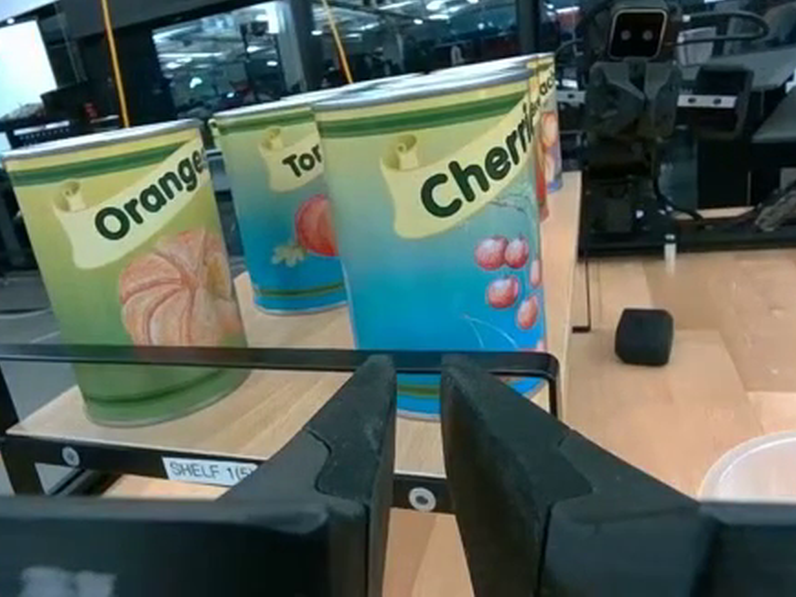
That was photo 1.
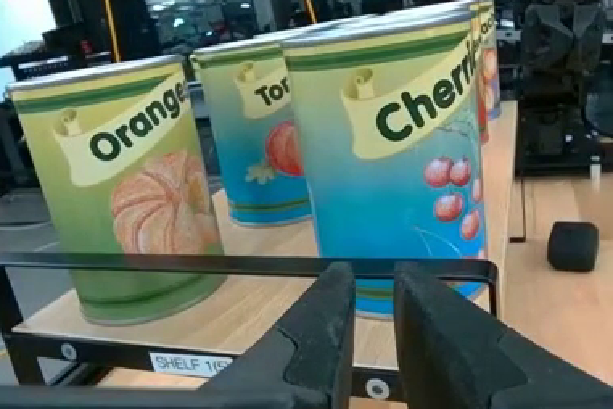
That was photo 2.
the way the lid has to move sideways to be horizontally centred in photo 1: right.
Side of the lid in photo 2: left.
